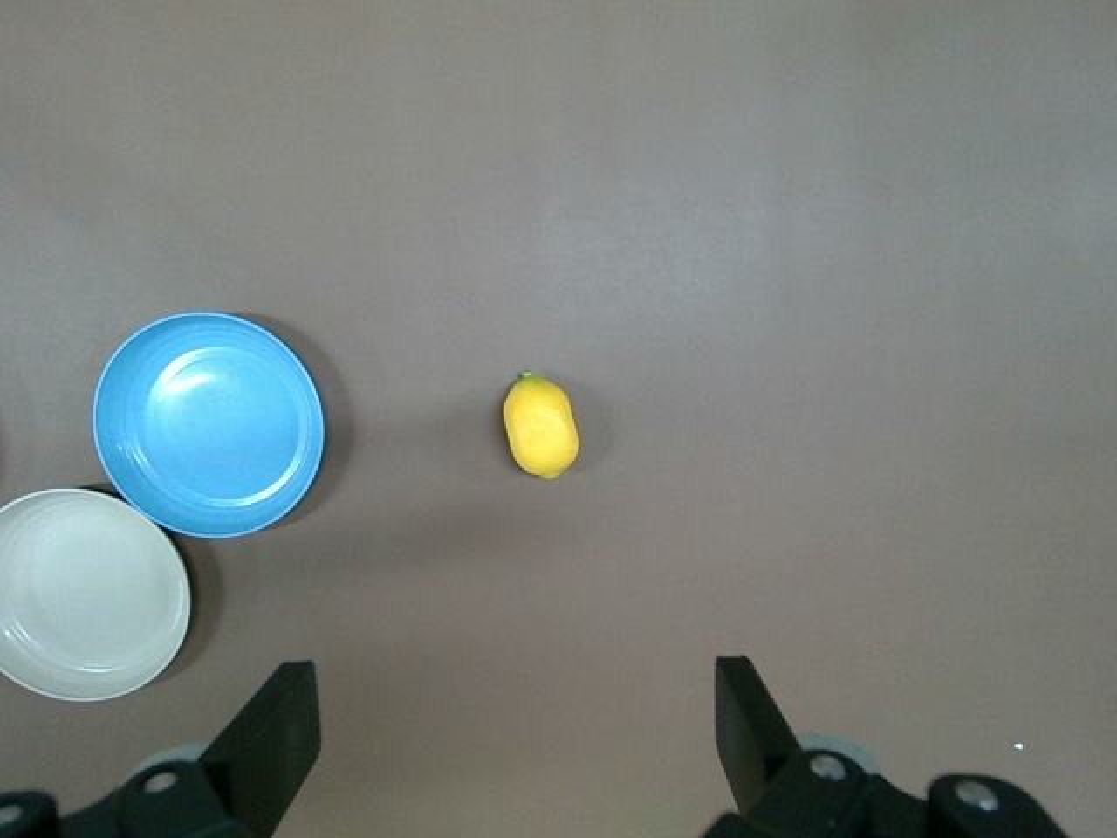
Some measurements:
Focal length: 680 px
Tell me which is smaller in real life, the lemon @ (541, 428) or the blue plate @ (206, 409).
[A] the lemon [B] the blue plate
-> A
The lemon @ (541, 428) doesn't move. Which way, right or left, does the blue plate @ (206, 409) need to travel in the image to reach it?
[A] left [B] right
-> B
